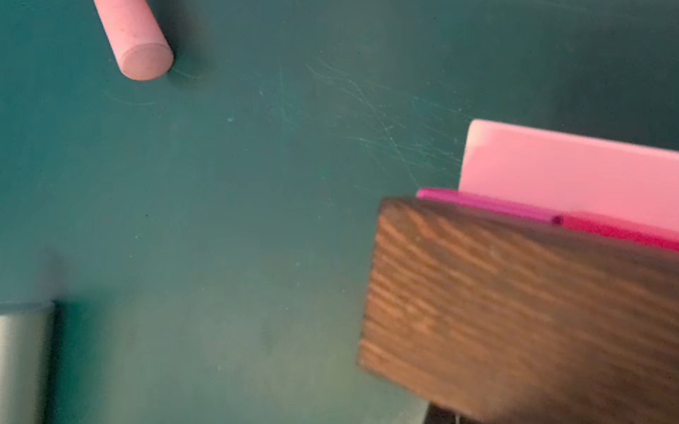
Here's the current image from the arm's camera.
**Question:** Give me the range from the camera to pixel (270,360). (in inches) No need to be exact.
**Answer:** Approx. 9 in

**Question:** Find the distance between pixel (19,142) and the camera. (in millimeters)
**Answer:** Approx. 416 mm

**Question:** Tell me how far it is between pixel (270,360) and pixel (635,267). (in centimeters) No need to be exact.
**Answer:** Approx. 18 cm

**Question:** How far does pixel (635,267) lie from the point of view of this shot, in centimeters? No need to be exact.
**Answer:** Approx. 6 cm

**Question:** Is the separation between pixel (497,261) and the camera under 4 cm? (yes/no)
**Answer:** No

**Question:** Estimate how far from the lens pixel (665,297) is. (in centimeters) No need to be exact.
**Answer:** Approx. 6 cm

